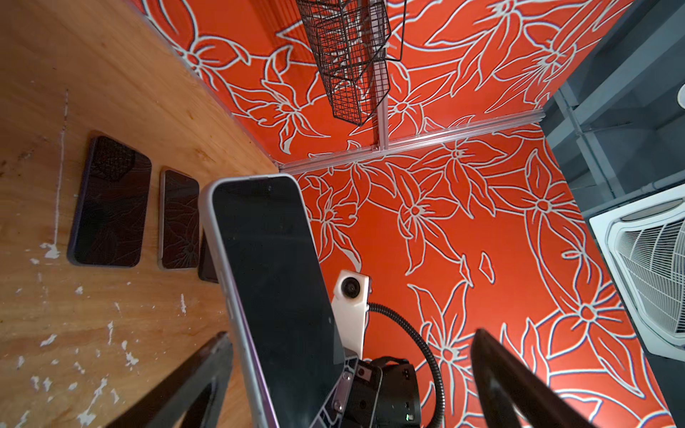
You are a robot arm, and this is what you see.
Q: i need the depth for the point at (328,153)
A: roughly 89.9 centimeters
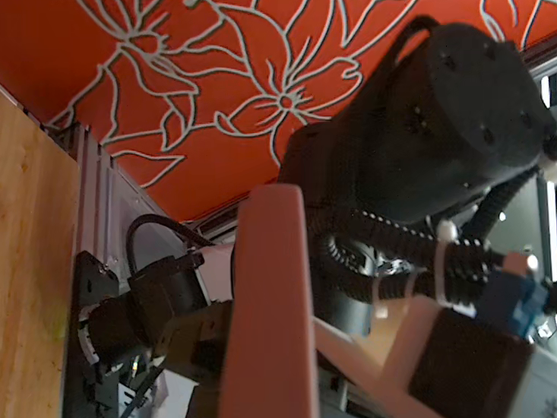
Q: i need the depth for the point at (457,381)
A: roughly 13.0 centimeters
